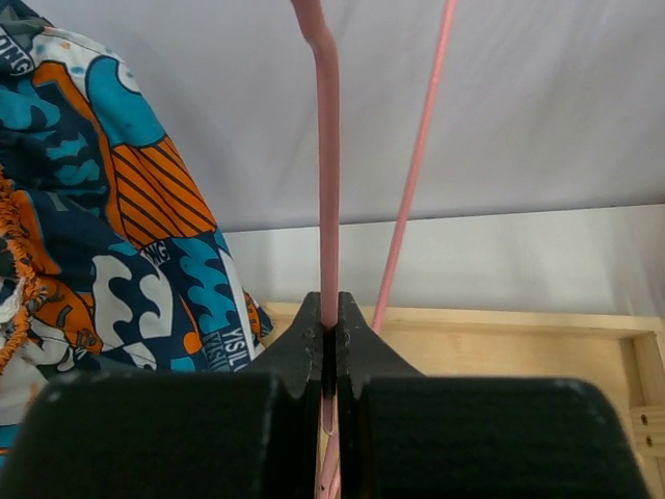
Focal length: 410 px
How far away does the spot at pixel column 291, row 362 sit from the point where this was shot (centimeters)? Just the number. 8.4
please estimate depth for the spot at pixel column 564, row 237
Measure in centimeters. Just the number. 55.1
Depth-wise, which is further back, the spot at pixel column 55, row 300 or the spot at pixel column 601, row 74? spot at pixel column 601, row 74
